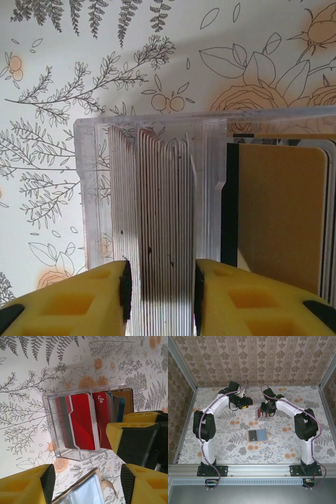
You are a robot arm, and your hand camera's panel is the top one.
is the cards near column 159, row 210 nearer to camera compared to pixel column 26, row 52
Yes
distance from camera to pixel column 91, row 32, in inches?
6
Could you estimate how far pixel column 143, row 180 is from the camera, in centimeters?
10
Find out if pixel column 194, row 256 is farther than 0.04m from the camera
Yes
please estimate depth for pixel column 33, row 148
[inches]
7
